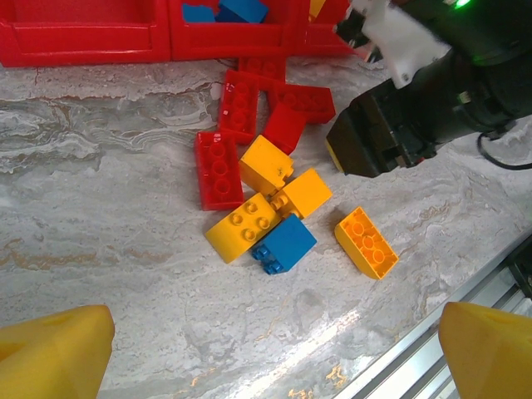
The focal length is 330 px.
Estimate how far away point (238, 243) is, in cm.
26.2
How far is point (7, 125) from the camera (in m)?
0.243
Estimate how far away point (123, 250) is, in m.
0.247
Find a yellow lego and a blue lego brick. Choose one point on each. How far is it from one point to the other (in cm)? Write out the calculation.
Yellow lego: pixel (359, 237), depth ≈ 30.5 cm
Blue lego brick: pixel (288, 241), depth ≈ 26.4 cm
Offset across the image ≈ 6.9 cm
Depth offset = 30.5 - 26.4 = 4.1 cm
Total distance = √(offset across the image² + depth offset²) = √(6.9² + 4.1²) = 8.0 cm
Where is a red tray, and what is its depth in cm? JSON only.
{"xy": [43, 32], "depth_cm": 22.9}
